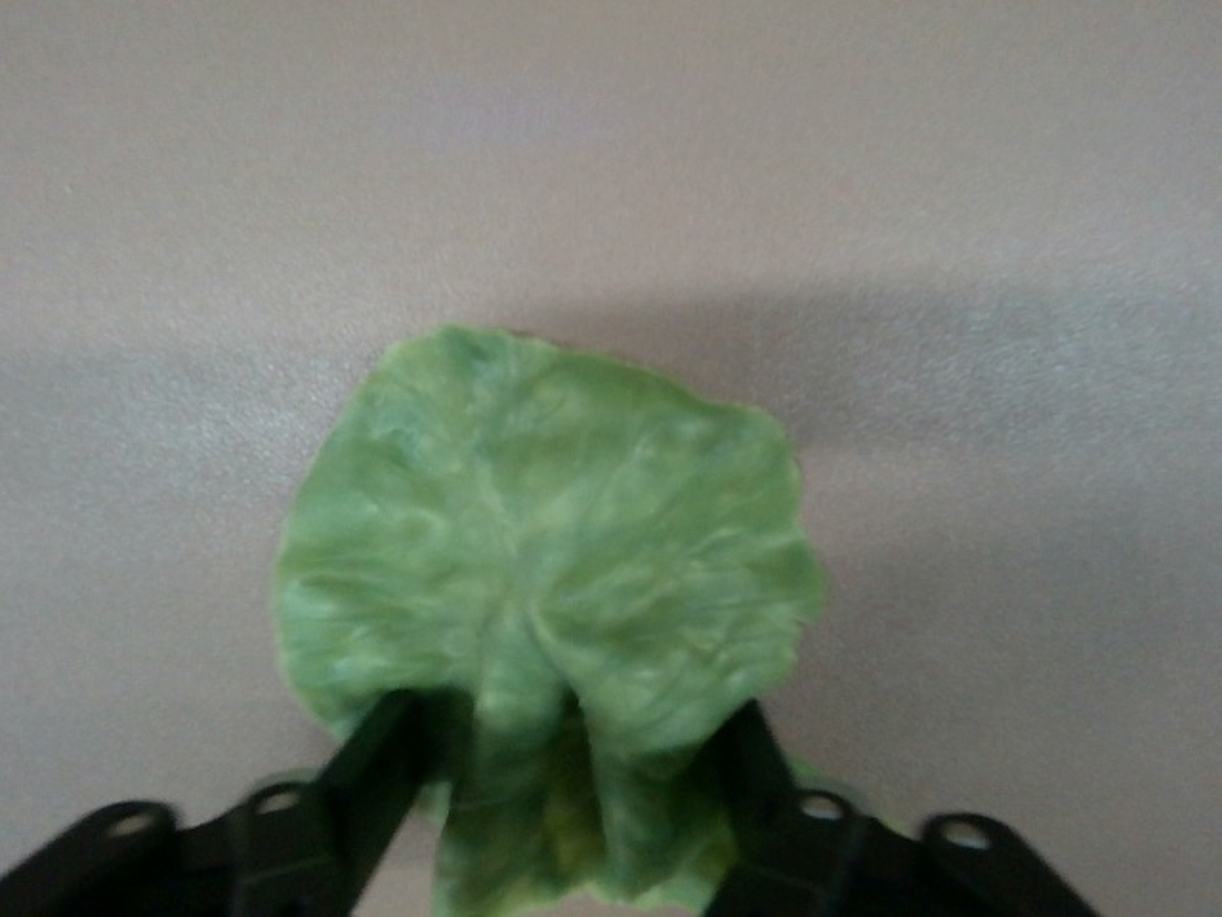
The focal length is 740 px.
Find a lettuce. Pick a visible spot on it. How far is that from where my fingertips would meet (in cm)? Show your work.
Where the fingertips would meet: pixel (570, 746), depth ≈ 16.4 cm
Lettuce: pixel (548, 535), depth ≈ 12.0 cm
Ahead = object depth − fingertip depth = 12.0 − 16.4 = -4.4 cm
Right of the fingertips ≈ -0.1 cm
Down from the fingertips ≈ -5.1 cm
Total distance = √(ahead² + right² + down²) = √((-4.4)² + (-0.1)² + (-5.1)²) = 6.7 cm
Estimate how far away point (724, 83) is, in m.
0.137
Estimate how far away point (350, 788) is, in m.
0.120
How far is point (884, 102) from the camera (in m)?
0.138
